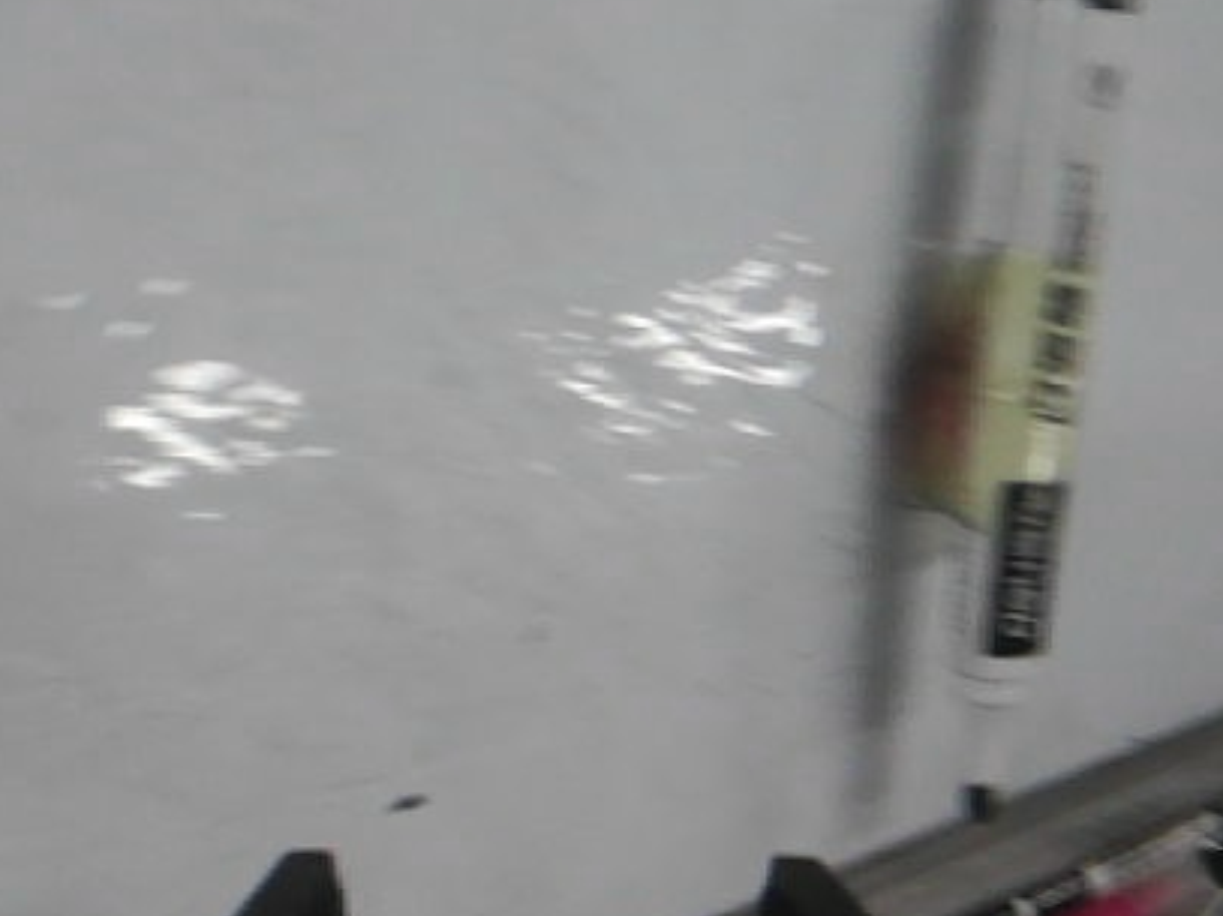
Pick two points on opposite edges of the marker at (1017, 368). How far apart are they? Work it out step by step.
True size ≈ 2.5 cm
Edge pixels: (924, 355), (1081, 377)
Size in pixels = √((1081 - 924)² + (377 - 355)²) = 159 px
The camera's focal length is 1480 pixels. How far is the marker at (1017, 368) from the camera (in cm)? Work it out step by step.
Depth = focal length · true size / size in pixels = 1480 · 2.5 / 159 = 23.3 cm
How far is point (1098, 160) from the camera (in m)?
0.23
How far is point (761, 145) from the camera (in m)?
0.22
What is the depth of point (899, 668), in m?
0.26
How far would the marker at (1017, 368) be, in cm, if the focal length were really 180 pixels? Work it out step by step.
Depth = focal length · true size / size in pixels = 180 · 2.5 / 159 = 2.8 cm
